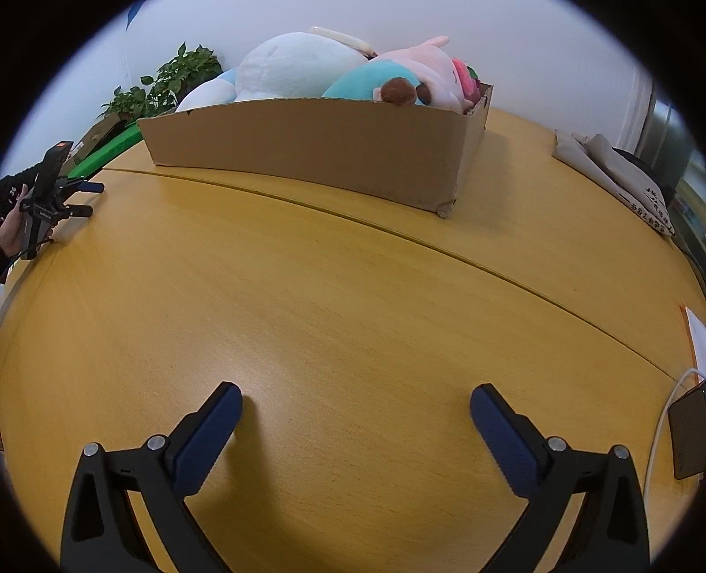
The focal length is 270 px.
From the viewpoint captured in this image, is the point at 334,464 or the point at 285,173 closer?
the point at 334,464

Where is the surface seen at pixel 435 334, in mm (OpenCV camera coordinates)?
(40, 15, 130)

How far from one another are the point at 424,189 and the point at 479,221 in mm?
50

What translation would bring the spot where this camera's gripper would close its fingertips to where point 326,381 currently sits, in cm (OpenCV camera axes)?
(-1.3, -0.3, -1.3)

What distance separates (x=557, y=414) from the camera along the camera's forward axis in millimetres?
100

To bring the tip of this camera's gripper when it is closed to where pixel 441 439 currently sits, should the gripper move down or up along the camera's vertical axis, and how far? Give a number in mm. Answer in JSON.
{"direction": "down", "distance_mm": 20}

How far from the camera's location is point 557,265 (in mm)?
162

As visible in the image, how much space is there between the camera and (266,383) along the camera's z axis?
0.378 feet

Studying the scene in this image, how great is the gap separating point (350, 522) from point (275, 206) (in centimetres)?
20.9

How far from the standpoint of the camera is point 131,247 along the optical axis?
179 millimetres

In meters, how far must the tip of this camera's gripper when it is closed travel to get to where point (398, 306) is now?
0.04

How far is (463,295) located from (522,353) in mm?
47

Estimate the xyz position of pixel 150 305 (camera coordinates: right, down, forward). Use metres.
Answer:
(-0.134, 0.000, 0.141)

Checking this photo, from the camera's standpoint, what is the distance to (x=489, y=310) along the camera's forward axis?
138mm

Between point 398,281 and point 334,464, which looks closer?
point 334,464

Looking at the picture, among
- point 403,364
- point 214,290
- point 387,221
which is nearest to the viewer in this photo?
point 403,364

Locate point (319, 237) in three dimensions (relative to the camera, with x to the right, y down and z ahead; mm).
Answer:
(-23, -44, 173)

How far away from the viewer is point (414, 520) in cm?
7.9

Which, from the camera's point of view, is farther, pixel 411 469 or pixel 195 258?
pixel 195 258

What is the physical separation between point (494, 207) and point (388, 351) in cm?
16.9

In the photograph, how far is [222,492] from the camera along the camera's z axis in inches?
3.29

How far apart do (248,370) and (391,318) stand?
0.07m

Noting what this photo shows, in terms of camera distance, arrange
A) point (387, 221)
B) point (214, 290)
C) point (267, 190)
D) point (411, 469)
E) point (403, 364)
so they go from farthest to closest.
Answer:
point (267, 190) > point (387, 221) > point (214, 290) > point (403, 364) > point (411, 469)

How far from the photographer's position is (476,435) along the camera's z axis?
99 mm

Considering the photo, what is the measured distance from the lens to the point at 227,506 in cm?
8.0

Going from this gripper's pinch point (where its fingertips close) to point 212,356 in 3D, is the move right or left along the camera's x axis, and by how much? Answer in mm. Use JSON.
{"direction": "left", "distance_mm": 73}

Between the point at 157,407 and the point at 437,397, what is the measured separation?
13.7cm
